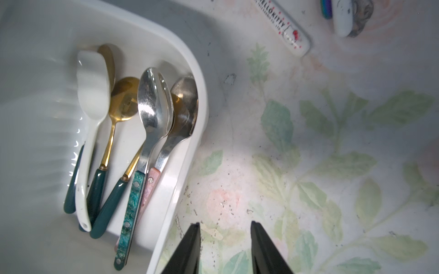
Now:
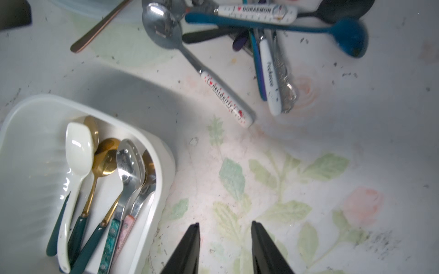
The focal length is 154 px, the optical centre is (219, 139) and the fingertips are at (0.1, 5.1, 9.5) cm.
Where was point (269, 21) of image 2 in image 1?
out of view
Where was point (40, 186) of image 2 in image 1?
[49, 132]
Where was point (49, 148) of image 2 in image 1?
[58, 85]
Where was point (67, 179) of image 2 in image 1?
[80, 128]
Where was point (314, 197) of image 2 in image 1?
[382, 147]
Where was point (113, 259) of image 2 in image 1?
[137, 217]
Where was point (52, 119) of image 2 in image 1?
[61, 45]
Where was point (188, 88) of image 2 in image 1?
[224, 8]
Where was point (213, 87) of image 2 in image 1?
[260, 0]
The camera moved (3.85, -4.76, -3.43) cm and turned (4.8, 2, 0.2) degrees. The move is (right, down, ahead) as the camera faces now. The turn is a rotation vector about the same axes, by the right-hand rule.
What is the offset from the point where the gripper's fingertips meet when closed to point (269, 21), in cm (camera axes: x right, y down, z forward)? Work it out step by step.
Match in image 1: out of view, so can't triangulate
Estimated depth ≈ 16.2 cm
Right of the camera ≈ 5.3 cm
Down from the camera ≈ -11.6 cm
From the fingertips = (right, down, depth) − fingertips = (5.3, -11.6, 16.2) − (0.1, 5.1, 9.5) = (5.2, -16.7, 6.7) cm
Would closing now pinch that exact spot? no
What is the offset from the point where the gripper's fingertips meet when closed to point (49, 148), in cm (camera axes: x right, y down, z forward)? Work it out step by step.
Match in image 1: (58, 85)
Lens distortion: small
With the camera's turn undone = (58, 85) rotated by (-4.8, -2, -0.2) degrees = (51, 98)
Disparity in y = 98 − 148 = -50 px
Pixels from centre = 98 − 139 = -41 px
Depth = (focal length × move down − pixels from centre × move ahead) ÷ disparity = (154 × (-4.76) − (-41) × (-3.43)) ÷ (-50) = (-733.04 − 140.63) ÷ (-50) = -873.67 ÷ (-50) = 17.5 cm
Right of the camera = (x − centre x) × depth ÷ focal length = (49 − 219) × 17.5 ÷ 154 = -19.3 cm
Down from the camera = (y − centre y) × depth ÷ focal length = (148 − 139) × 17.5 ÷ 154 = 1.0 cm
From the fingertips = (right, down, depth) − fingertips = (-19.3, 1.0, 17.5) − (0.1, 5.1, 9.5) = (-19.4, -4.1, 8.0) cm
Would closing now pinch that exact spot? no
